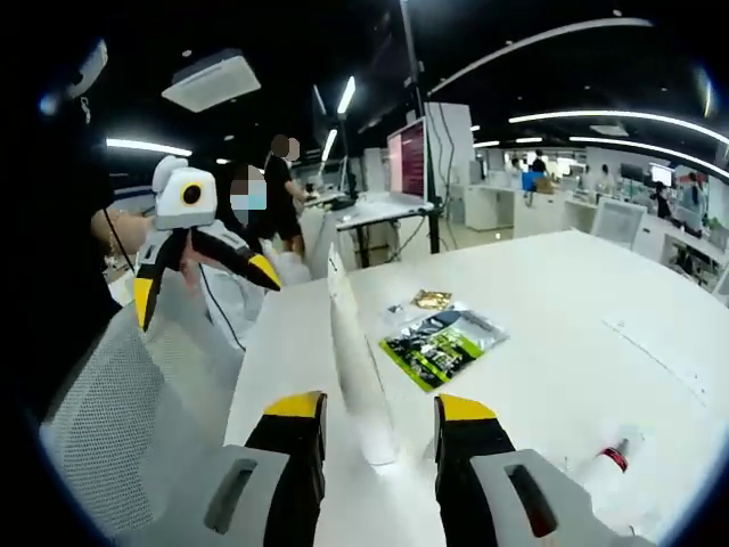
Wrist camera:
Query: Compute the depth of the spot at pixel (467, 91) in camera coordinates. Measure in cm.
Result: Approximately 318.8 cm.
Query: In this picture, how far from the camera is the spot at pixel (335, 207) (cm)?
Result: 82.7 cm.
Query: Measure the straight-line distance from the spot at pixel (467, 91) to the spot at pixel (344, 449). Measure in cm.
Result: About 509.8 cm apart.
Query: Give me the range from the camera to the spot at pixel (555, 392). Measure in cm.
Result: Depth: 19.9 cm.
Query: Is the spot at pixel (467, 106) nearer to the camera than the spot at pixel (433, 239), or the other way round?
Result: Closer: the spot at pixel (433, 239)
